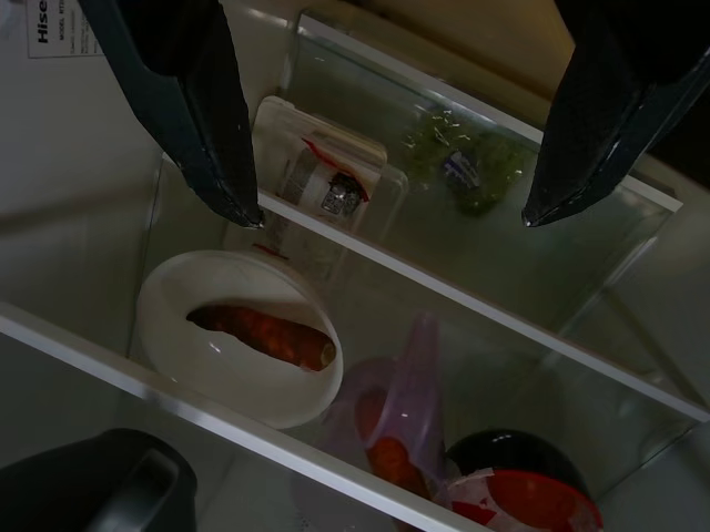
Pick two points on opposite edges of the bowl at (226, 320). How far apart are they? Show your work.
Actual size ≈ 14.3 cm
Opposite edges: (144, 281), (340, 375)
Size in pixels = √((340 - 144)² + (375 - 281)²) = 217 px
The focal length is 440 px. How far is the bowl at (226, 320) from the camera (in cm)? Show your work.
Distance from the camera = focal length · actual size / size in pixels = 440 · 14.3 / 217 = 29.0 cm
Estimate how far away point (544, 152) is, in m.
0.101
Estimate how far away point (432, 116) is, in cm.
51.5
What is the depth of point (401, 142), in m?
0.559
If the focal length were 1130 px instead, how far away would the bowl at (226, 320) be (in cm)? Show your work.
Distance from the camera = focal length · actual size / size in pixels = 1130 · 14.3 / 217 = 74.5 cm
